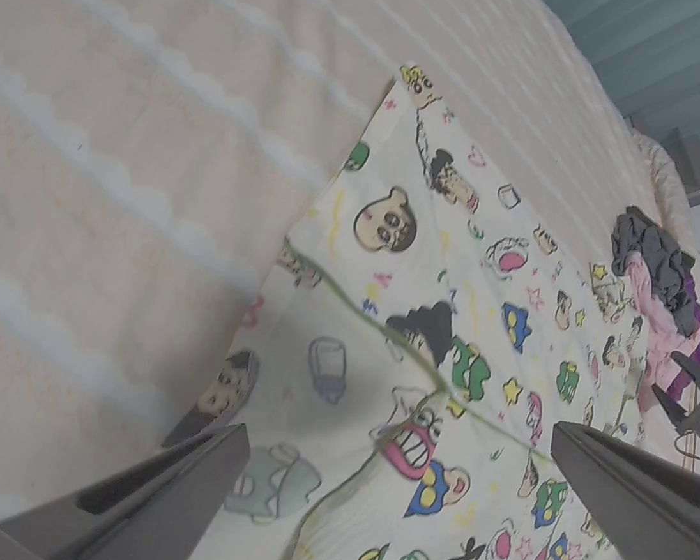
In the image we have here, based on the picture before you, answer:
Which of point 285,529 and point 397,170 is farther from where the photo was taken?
point 397,170

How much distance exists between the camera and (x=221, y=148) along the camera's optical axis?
17.6 centimetres

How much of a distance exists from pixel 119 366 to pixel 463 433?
0.679 ft

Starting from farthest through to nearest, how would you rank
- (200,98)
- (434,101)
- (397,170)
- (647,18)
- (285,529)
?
(647,18), (434,101), (397,170), (200,98), (285,529)

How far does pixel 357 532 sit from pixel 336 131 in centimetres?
24.3

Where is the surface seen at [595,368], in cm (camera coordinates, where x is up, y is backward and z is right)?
(-11.8, -34.5, 30.9)

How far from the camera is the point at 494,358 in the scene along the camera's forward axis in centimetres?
24.1

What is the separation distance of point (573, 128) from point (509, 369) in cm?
51.9

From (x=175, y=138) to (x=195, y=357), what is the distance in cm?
11.5

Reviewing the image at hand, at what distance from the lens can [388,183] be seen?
0.737 ft

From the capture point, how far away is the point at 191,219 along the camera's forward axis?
16.3 centimetres

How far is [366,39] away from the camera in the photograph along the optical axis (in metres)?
0.25

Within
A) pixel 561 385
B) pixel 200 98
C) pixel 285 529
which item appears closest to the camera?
pixel 285 529

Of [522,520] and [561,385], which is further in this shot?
[561,385]

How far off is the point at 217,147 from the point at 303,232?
0.07 m

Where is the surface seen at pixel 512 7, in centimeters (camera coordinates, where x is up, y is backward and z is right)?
(56.7, -50.3, 31.7)

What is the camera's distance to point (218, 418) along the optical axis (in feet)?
0.46

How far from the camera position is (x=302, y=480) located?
0.15 m

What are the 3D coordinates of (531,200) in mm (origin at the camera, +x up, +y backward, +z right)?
(90, -335, 204)

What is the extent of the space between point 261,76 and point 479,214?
206mm

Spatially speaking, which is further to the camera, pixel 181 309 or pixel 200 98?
pixel 200 98

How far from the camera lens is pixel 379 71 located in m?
0.25

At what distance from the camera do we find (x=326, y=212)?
196 millimetres
